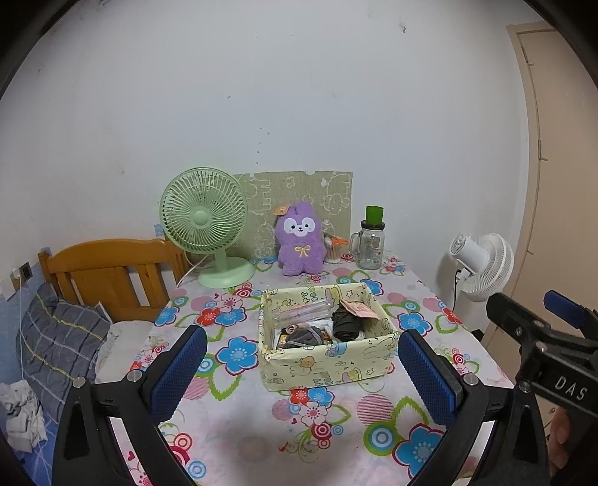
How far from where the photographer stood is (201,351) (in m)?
0.101

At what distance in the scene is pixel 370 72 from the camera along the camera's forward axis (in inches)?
21.42

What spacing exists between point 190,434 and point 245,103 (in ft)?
2.607

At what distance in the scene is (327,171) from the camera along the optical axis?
68.5 centimetres

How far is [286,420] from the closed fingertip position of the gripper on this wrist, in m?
0.235

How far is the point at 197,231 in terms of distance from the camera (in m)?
0.484

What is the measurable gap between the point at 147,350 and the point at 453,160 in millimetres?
1124

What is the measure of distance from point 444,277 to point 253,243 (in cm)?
85.0

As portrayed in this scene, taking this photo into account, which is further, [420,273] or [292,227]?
[420,273]

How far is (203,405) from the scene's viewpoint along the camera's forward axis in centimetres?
28.0

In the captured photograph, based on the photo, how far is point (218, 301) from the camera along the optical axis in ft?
1.785

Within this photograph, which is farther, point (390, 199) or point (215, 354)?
point (390, 199)

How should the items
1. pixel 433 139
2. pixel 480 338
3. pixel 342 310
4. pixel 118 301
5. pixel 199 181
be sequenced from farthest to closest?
1. pixel 480 338
2. pixel 118 301
3. pixel 433 139
4. pixel 199 181
5. pixel 342 310

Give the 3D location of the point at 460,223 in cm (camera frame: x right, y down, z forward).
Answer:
(68.6, -16.3, 81.0)

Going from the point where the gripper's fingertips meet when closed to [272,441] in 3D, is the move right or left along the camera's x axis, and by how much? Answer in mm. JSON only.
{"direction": "left", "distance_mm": 38}

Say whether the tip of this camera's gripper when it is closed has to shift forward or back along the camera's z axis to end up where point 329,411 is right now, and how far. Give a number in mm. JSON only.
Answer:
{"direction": "forward", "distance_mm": 150}

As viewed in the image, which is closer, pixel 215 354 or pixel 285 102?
pixel 215 354

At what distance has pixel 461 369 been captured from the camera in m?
0.311

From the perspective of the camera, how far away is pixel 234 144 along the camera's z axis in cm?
61.4

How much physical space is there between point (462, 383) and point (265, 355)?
242 mm

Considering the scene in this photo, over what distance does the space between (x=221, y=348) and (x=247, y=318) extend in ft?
0.329

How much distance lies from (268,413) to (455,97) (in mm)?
1135

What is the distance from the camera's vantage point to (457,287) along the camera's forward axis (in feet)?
2.483

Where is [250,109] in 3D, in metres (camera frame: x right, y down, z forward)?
(-0.151, -0.457, 0.572)

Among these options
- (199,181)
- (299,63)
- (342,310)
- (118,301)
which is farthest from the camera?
(118,301)

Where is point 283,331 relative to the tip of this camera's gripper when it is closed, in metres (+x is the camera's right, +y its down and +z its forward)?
(-0.031, 0.092, 0.272)

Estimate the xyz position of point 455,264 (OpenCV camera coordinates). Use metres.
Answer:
(0.713, 0.013, 0.894)
